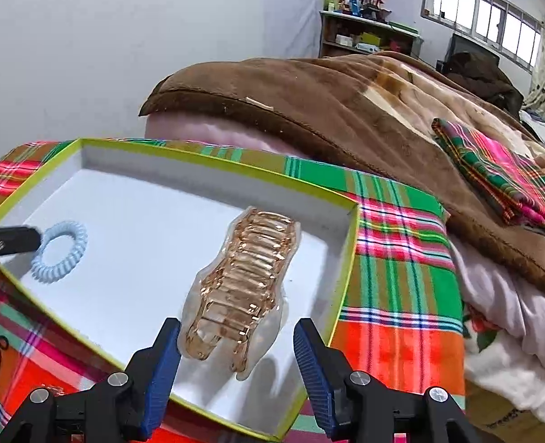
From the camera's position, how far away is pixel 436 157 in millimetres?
422

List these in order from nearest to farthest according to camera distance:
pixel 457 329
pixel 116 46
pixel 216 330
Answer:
pixel 216 330
pixel 457 329
pixel 116 46

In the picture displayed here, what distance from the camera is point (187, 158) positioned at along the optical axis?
0.207m

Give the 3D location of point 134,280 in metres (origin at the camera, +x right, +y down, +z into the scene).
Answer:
(-0.087, 0.036, 0.157)

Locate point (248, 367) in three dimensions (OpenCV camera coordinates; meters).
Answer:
(-0.009, 0.062, 0.107)

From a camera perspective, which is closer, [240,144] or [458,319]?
[458,319]

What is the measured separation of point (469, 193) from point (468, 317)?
203 millimetres

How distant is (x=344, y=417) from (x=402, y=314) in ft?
0.371

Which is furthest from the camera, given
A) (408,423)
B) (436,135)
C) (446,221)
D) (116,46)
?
(116,46)

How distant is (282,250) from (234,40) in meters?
1.413

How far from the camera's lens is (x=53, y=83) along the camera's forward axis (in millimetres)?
592

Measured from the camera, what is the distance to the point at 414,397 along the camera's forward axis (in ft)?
0.221

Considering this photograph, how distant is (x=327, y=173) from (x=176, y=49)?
3.486 ft

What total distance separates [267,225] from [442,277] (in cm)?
14.3

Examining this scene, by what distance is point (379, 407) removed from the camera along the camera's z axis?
0.196ft

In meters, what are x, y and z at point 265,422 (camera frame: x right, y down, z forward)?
(0.000, 0.096, 0.107)

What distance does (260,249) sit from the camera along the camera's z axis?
0.127 metres

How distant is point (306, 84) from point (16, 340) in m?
0.474

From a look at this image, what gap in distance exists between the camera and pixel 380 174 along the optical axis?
319 mm

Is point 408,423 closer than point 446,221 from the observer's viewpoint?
Yes

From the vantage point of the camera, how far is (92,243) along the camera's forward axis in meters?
0.174

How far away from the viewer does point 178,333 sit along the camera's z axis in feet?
0.363
